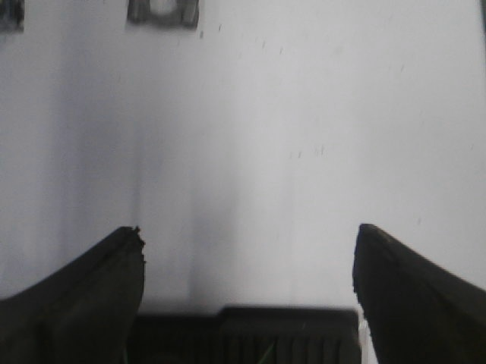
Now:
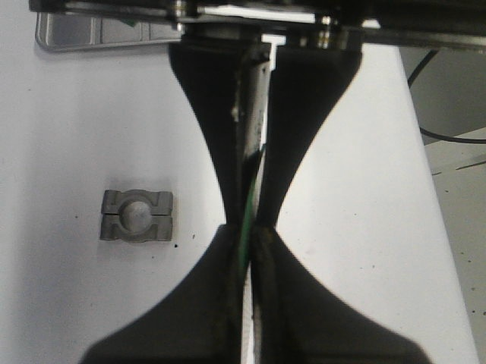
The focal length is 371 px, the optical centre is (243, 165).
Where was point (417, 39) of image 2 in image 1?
moved
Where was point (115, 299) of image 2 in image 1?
[141, 77]
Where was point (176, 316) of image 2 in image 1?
on the gripper
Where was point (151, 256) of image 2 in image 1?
[177, 42]
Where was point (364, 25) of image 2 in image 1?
out of view
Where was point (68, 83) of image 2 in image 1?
out of view
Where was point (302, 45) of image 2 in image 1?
moved
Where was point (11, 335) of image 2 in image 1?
[43, 100]
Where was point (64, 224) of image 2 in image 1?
[93, 4]
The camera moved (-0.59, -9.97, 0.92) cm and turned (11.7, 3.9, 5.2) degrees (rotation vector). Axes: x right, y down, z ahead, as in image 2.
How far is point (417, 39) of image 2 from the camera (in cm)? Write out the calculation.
In image 1: it moved, so can't triangulate
Depth by eye ≈ 10.1 cm
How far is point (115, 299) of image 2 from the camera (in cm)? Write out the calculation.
In image 1: (141, 77)
Lens distortion: small
With the camera's turn undone = (141, 77) rotated by (-11.7, -3.9, -5.2) degrees = (112, 164)
Disparity in y = 164 − 299 = -135 px
Pixels from centre = 164 − 165 = -1 px
Depth = (focal length × move down − pixels from centre × move ahead) / disparity = (371 × (-9.97) − (-1) × 0.92) / (-135) = (-3698.87 − (-0.92)) / (-135) = -3697.95 / (-135) = 27.4 cm
